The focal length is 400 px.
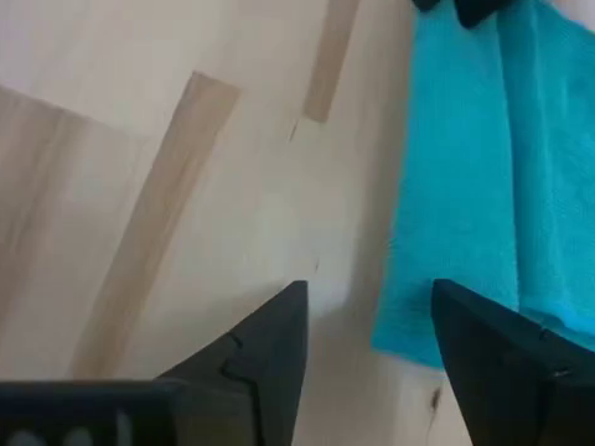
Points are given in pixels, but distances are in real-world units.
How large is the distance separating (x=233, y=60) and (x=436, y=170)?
0.078 meters

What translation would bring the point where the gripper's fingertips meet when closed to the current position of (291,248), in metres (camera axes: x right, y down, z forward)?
(-0.021, -0.011, 0.015)

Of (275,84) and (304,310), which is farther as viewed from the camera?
(275,84)

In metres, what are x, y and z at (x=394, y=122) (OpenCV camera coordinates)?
(0.036, -0.037, 0.144)

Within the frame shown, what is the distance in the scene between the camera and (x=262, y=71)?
0.442ft

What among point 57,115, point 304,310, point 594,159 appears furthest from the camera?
point 594,159

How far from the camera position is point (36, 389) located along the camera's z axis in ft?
0.120

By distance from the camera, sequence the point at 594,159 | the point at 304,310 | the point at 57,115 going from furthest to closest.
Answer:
the point at 594,159, the point at 57,115, the point at 304,310

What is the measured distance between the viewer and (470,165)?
0.455 feet

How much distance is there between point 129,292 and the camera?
0.109m

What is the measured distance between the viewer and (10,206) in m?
0.106

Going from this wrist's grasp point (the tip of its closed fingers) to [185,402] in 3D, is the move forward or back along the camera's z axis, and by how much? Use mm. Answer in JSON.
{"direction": "back", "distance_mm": 71}

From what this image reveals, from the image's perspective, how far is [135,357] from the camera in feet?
0.345

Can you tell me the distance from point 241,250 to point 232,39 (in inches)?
2.79

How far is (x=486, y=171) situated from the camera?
5.49 inches

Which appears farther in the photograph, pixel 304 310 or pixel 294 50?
pixel 294 50

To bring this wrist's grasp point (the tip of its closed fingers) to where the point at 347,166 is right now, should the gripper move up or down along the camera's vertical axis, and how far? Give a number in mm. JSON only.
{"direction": "up", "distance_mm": 38}

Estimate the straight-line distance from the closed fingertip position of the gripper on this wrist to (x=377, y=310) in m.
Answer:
0.020

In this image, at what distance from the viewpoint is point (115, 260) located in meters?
0.110

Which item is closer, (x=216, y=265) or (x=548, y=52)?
(x=216, y=265)

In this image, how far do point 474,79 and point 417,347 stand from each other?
0.102 meters

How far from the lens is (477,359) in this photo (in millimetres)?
77

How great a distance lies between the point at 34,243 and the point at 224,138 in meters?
0.057

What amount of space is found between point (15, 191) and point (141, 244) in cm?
3.3

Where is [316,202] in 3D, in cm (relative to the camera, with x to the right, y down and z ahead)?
(0.6, -0.6, 12.9)

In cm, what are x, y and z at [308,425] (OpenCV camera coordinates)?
(0.3, 5.7, 11.1)

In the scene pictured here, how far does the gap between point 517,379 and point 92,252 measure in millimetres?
102
